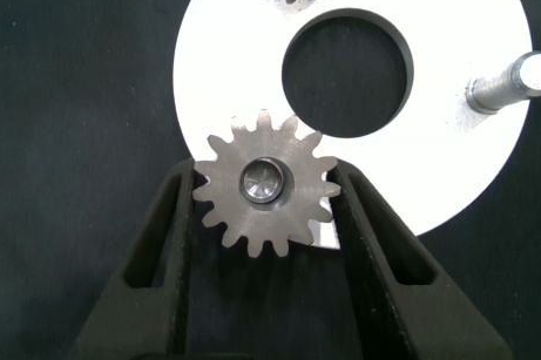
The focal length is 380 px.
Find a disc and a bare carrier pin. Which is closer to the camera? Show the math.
Disc: at (221, 47), depth ≈ 15.2 cm
Bare carrier pin: at (515, 81), depth ≈ 12.0 cm
Compare the depths: 12.0 < 15.2
Closer: bare carrier pin
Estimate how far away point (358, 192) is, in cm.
10.2
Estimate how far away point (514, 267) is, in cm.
14.7
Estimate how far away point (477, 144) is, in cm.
14.4
